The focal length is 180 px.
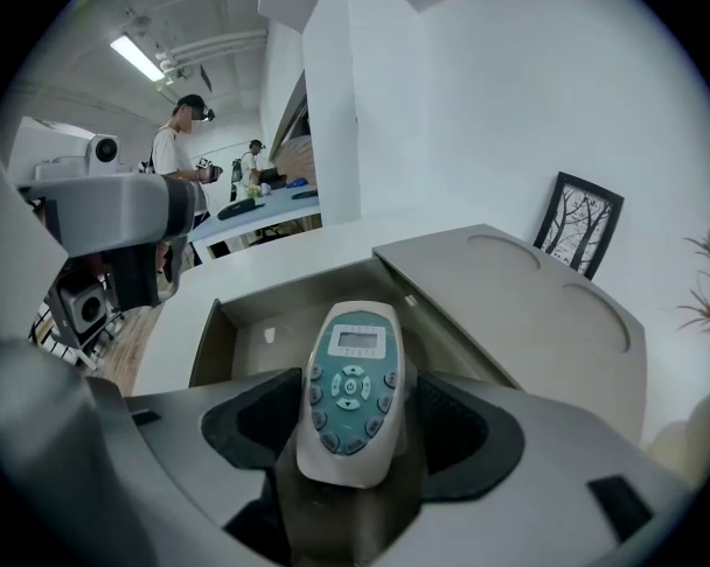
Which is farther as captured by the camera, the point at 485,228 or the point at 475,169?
the point at 475,169

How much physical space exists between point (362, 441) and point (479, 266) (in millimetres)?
155

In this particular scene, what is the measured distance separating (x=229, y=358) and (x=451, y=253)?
229 millimetres

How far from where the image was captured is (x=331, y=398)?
0.251 ft

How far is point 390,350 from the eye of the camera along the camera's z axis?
91 mm

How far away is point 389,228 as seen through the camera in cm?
35.1

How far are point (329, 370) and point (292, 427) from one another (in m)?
0.039

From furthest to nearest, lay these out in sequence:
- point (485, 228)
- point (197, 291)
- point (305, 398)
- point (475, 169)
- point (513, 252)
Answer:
point (475, 169), point (197, 291), point (485, 228), point (513, 252), point (305, 398)

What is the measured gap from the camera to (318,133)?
19.28 inches

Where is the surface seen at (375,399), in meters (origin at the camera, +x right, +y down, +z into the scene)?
(0.010, 0.056, 0.075)

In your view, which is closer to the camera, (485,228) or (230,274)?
(485,228)

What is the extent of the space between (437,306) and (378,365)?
0.054m

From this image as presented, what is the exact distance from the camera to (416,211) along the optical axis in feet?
1.443

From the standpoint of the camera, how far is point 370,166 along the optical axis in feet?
1.147

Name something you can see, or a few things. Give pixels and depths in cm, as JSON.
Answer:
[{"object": "small screen", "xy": [357, 340], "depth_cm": 9.4}]

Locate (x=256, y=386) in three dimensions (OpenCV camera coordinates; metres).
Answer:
(-0.040, 0.042, 0.060)

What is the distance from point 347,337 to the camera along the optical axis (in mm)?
95

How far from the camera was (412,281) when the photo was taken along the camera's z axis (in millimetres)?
127
